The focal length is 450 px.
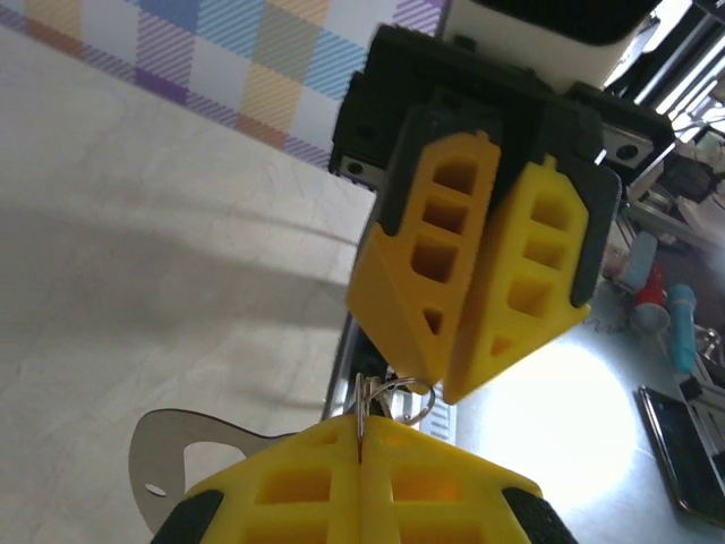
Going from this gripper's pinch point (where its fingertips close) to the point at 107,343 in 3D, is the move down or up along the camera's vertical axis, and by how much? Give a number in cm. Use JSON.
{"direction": "down", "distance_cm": 2.4}

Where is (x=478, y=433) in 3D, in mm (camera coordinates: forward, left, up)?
(460, -127, -166)

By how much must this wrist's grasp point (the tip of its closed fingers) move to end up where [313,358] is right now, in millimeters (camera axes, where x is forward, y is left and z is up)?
(351, 43, -50)

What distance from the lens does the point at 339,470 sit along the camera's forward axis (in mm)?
70

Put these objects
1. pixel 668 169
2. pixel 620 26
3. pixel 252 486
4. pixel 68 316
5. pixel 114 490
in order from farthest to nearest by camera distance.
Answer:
pixel 668 169 → pixel 68 316 → pixel 114 490 → pixel 620 26 → pixel 252 486

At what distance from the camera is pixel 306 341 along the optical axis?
0.45 m

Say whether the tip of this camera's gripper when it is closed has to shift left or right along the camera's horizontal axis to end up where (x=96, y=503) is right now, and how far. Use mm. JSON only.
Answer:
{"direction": "left", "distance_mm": 176}

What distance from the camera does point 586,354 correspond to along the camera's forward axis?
622mm

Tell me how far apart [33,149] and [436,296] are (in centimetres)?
56.1

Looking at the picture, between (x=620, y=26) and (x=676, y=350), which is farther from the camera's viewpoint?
(x=676, y=350)

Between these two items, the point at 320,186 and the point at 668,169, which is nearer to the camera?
the point at 320,186

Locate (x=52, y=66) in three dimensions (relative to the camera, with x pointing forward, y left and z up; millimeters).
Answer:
(605, 417, 285)

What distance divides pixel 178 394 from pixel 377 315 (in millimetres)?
314

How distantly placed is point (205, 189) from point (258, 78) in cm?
24.8

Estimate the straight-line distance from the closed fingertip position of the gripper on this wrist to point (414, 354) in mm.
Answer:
22

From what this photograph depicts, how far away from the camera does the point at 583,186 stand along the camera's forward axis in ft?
0.37

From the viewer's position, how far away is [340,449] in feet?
0.25

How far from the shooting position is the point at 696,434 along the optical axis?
22.75 inches

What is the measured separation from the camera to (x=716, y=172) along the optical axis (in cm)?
106.3

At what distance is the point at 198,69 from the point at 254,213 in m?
0.31

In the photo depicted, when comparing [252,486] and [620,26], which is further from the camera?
[620,26]

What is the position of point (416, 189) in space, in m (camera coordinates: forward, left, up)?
(0.106, -0.014, 0.020)

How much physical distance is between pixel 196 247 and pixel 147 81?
41.4 centimetres

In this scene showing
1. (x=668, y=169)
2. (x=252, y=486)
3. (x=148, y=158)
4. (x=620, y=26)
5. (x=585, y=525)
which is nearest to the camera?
(x=252, y=486)

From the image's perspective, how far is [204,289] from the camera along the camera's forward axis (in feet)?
1.48

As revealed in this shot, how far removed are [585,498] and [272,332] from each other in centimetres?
36.3

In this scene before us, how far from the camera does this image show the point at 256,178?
60.8cm
